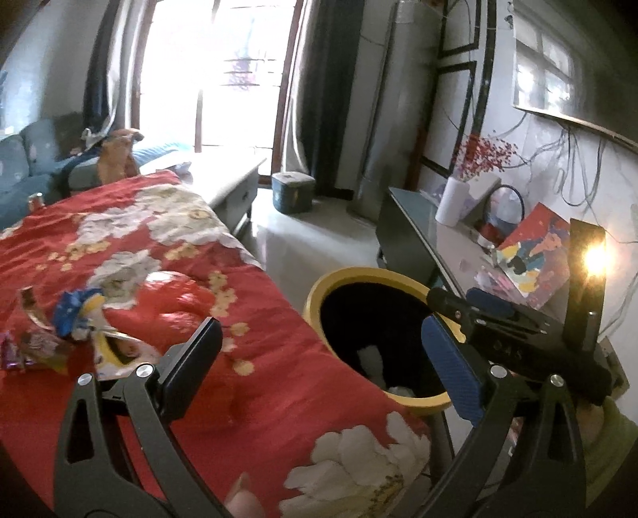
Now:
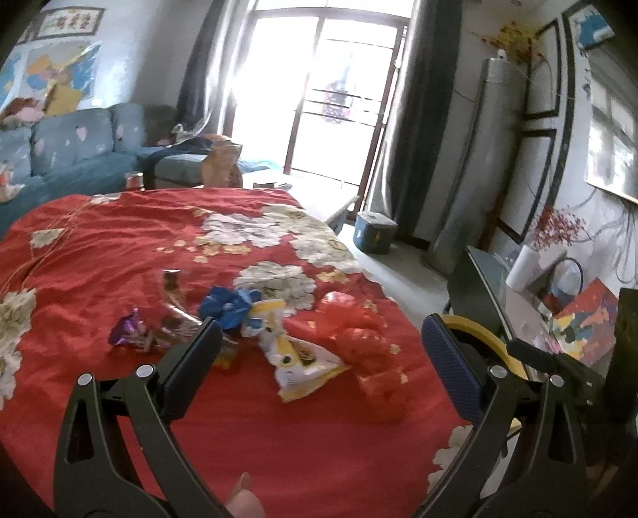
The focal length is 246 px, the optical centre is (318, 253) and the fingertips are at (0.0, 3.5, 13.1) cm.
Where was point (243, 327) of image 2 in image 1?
[73, 330]
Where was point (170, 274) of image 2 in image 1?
[25, 292]
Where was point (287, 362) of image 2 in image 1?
[100, 362]
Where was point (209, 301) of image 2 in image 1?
[57, 310]
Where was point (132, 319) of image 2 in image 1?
[8, 343]
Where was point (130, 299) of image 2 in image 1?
[13, 324]
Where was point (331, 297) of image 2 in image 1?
[148, 279]
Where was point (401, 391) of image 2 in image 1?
[228, 387]
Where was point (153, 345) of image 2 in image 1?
[25, 364]
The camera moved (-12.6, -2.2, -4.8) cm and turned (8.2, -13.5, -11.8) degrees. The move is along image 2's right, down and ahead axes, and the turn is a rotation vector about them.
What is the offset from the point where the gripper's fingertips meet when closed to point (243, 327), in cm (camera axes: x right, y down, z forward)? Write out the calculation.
Same point in image 1: (73, 330)
Lens distortion: too large to triangulate
Depth by eye ≈ 21.8 cm
Right of the camera ≈ -7.1 cm
Down from the camera ≈ 7.0 cm
From the fingertips = (right, down, depth) - fingertips = (-7.1, 7.0, 21.8) - (0.0, 3.5, 13.1) = (-7.1, 3.5, 8.7) cm
Between the fingers? no
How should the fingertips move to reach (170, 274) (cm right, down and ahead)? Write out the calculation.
Same point in image 1: (25, 292)
Lens distortion: too large to triangulate
Depth by eye ≈ 22.2 cm
Right of the camera ≈ -15.4 cm
Down from the camera ≈ 2.2 cm
From the fingertips = (right, down, depth) - fingertips = (-15.4, 2.2, 22.2) - (0.0, 3.5, 13.1) = (-15.4, -1.3, 9.1) cm
Between the fingers? no
